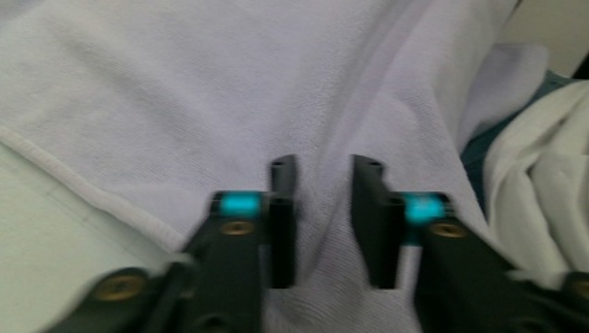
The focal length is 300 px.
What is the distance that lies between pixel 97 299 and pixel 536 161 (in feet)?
0.887

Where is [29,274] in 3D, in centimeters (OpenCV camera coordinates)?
(-9.9, 4.0, 11.2)

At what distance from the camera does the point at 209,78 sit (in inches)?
6.36

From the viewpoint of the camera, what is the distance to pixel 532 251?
182 mm

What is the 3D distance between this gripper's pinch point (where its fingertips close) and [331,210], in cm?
1.2

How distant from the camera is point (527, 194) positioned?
0.203m

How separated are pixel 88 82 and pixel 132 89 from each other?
26 millimetres

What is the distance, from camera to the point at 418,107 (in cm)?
15.1

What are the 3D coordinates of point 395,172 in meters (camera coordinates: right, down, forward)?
(0.042, 0.003, 0.126)

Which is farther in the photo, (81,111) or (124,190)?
(81,111)

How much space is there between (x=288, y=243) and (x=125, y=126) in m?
0.101

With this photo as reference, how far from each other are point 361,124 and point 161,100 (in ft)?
0.316

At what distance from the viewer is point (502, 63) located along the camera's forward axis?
0.286m

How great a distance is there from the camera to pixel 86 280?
11.1 centimetres

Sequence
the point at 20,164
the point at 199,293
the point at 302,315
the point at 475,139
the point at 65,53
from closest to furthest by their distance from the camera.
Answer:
the point at 199,293 < the point at 302,315 < the point at 20,164 < the point at 65,53 < the point at 475,139

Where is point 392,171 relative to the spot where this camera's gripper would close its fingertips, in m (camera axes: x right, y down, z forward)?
(0.031, -0.005, 0.013)

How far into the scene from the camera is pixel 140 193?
109mm

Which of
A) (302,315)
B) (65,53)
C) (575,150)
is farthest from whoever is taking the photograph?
(575,150)

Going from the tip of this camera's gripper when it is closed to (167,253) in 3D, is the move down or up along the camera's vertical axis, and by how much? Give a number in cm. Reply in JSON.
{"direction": "down", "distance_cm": 2.0}

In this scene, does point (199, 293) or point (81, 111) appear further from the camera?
point (81, 111)

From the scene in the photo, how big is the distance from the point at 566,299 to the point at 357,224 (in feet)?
0.164

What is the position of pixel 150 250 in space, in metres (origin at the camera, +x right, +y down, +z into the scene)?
(-0.047, 0.027, 0.097)

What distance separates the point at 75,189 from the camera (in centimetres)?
12.6

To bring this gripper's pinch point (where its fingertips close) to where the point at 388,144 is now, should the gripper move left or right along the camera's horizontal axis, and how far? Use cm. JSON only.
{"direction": "right", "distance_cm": 3.2}

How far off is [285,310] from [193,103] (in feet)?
0.339

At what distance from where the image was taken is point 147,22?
0.576 feet

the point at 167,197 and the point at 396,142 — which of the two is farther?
the point at 396,142
